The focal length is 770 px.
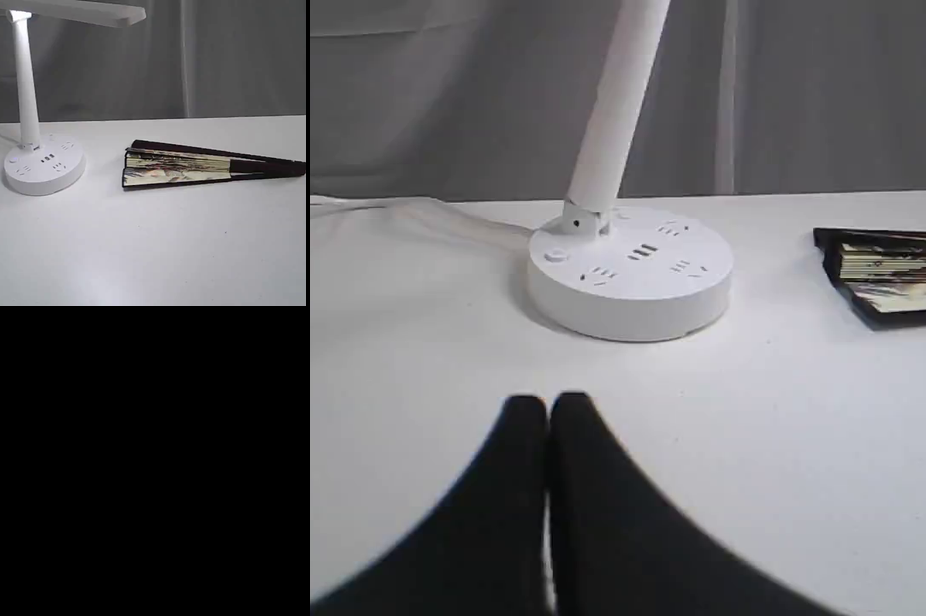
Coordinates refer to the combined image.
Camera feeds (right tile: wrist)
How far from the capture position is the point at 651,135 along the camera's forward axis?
52.21 inches

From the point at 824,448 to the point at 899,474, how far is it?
0.036m

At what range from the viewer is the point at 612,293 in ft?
1.617

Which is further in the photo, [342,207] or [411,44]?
[411,44]

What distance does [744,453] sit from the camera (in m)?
0.416

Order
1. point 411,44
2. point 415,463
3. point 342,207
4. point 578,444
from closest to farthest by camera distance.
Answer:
point 578,444 < point 415,463 < point 342,207 < point 411,44

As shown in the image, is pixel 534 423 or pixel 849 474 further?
pixel 849 474

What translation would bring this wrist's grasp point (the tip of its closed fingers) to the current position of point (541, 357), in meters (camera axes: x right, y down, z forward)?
(-0.037, 0.008, 0.358)

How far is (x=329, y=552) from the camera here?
0.342 meters

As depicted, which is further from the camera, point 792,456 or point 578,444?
point 792,456

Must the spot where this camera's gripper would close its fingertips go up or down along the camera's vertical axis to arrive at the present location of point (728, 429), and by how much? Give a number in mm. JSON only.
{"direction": "down", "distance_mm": 43}

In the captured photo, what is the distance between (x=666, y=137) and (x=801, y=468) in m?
0.996

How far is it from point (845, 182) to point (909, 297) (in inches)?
34.08

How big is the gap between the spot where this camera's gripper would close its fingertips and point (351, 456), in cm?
30.6

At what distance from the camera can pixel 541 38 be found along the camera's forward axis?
1.275 m

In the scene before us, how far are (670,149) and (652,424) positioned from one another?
97.3cm

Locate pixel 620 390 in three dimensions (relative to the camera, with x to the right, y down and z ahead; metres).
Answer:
(0.001, 0.048, 0.456)

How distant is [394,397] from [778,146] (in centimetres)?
103.8

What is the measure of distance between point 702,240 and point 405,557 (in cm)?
50.4

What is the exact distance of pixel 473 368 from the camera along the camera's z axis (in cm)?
46.6

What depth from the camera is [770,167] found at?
53.38 inches

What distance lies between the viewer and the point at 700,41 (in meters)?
1.251

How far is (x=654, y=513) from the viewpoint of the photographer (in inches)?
3.26

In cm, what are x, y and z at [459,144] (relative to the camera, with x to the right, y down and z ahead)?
(-28.5, -29.5, 136.2)

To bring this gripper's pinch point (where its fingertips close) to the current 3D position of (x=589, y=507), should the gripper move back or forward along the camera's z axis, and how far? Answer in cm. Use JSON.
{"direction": "back", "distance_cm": 3.9}

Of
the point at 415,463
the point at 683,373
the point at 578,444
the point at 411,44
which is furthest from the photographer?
the point at 411,44

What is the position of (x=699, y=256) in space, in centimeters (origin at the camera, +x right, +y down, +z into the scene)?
(5.6, -3.6, 54.3)
